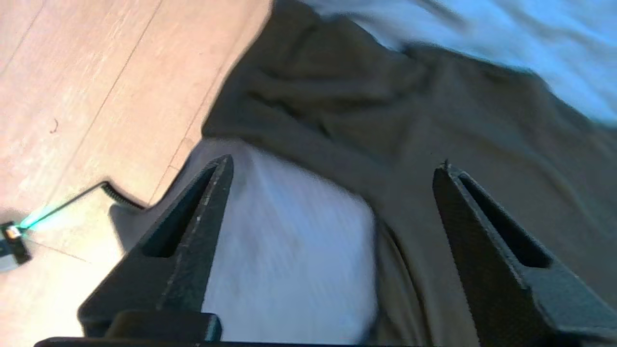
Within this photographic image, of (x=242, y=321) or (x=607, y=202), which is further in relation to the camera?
(x=607, y=202)

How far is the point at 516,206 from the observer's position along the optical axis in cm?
37.5

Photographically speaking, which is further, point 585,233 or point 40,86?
point 40,86

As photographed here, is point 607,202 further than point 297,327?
Yes

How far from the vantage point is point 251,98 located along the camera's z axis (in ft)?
0.931

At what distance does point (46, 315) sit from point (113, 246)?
193 millimetres

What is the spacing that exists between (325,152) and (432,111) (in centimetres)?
12.8

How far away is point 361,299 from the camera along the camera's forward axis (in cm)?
32.2

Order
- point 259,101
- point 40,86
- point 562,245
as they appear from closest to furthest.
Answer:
1. point 259,101
2. point 562,245
3. point 40,86

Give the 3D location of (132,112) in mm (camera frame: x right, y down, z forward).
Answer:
(-421, -159, 743)

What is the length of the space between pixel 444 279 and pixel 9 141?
34.96 inches

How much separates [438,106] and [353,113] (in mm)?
101

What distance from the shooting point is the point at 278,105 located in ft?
0.932

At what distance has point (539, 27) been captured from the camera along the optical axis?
0.377 meters

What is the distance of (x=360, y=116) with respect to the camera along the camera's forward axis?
0.994ft

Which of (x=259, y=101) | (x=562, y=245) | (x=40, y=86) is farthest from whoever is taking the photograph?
(x=40, y=86)

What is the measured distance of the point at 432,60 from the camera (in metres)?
0.319

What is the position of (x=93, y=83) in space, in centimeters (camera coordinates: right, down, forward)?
(-49.8, -22.2, 71.7)

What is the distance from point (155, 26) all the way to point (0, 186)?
49.4cm

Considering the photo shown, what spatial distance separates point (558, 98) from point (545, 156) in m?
0.076

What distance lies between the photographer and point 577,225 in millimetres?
416

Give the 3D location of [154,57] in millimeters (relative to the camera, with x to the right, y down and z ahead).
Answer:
(-374, -293, 749)

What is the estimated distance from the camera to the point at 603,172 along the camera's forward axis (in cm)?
43.1
